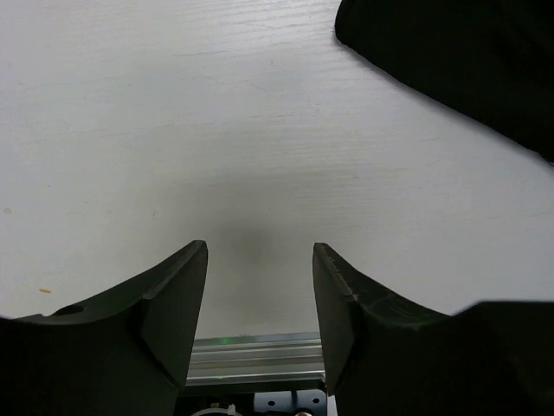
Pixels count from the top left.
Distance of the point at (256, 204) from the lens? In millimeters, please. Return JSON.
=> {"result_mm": 250}
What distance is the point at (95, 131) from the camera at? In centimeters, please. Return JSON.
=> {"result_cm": 23.3}
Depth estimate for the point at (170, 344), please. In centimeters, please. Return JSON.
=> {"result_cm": 10.2}
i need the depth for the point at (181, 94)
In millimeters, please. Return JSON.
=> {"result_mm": 224}
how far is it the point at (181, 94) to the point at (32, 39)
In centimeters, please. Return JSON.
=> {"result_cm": 9.8}
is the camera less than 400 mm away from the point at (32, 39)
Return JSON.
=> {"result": true}
